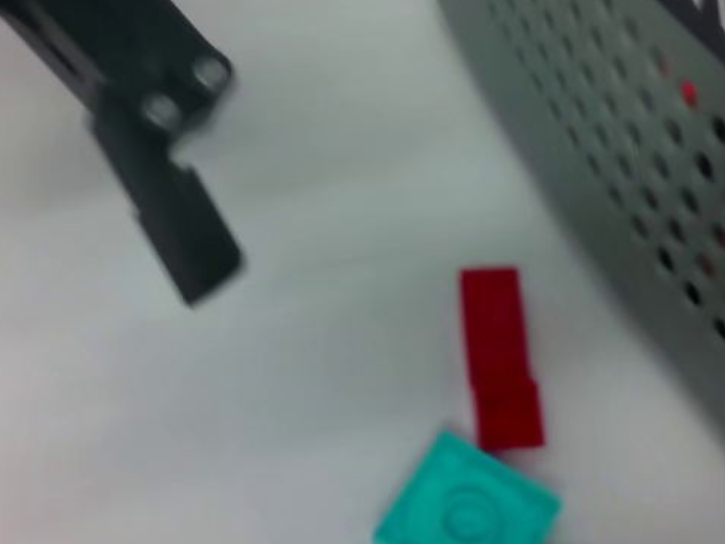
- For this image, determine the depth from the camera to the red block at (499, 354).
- It's about 0.233 m away.
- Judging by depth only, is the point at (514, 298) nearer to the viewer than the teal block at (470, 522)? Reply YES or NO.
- NO
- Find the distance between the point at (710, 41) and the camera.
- It's 0.171 m away.
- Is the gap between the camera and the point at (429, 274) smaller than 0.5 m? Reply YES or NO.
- YES
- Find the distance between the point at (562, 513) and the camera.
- It's 0.220 m away.
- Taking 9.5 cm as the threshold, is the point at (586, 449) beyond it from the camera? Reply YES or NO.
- YES
